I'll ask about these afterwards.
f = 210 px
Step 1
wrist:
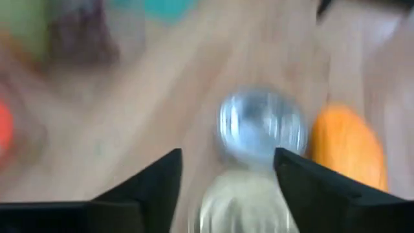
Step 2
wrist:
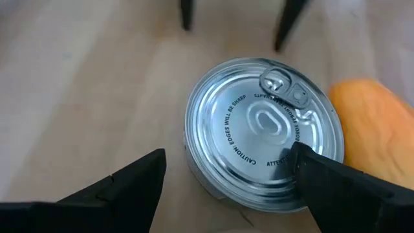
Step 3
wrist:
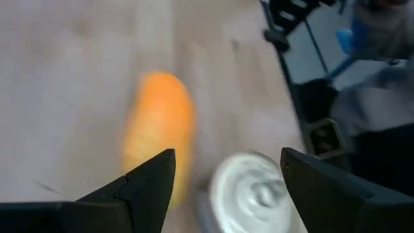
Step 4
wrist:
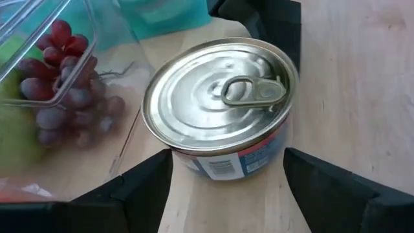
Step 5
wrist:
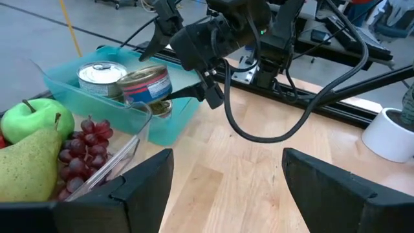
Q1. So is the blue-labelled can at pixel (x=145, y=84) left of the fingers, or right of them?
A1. left

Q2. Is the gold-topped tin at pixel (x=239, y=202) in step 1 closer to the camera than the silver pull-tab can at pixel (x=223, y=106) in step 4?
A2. nope

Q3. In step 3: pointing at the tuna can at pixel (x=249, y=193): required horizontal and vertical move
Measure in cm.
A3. right: 2.3cm / down: 6.1cm

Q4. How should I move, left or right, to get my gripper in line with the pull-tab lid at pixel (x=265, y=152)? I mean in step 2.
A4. right

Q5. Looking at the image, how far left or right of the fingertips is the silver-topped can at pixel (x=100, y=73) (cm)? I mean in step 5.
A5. left: 20.9cm

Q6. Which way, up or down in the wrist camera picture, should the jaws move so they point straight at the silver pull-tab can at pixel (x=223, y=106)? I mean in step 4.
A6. up

